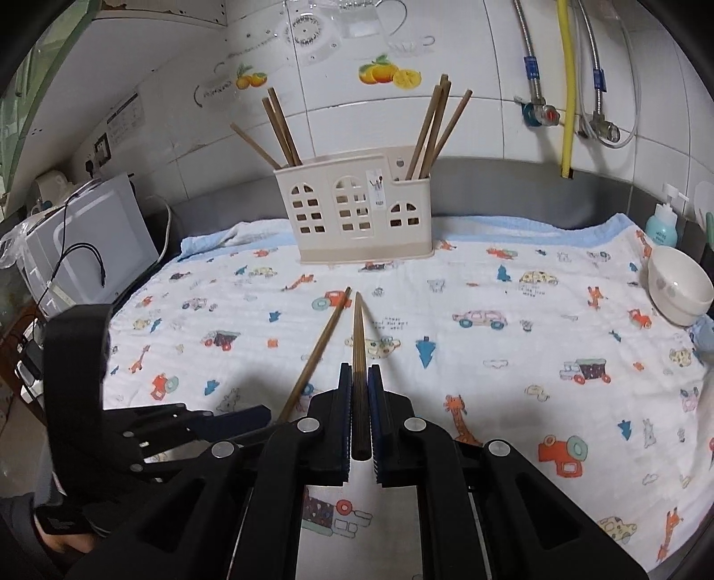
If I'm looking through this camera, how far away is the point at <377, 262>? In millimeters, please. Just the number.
363
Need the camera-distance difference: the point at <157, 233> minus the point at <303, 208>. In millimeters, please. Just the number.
200
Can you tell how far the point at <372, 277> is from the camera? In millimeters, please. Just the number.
334
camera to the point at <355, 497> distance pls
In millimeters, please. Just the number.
142
